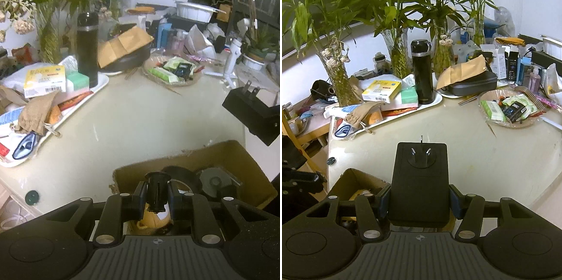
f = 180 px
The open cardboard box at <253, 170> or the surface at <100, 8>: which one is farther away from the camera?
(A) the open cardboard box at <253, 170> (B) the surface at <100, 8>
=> B
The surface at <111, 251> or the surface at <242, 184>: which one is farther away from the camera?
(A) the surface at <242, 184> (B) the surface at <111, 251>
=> A
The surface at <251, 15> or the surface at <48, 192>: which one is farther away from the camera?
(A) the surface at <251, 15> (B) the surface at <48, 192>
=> A
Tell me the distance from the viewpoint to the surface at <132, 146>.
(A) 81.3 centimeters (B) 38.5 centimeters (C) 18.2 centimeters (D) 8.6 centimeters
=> B
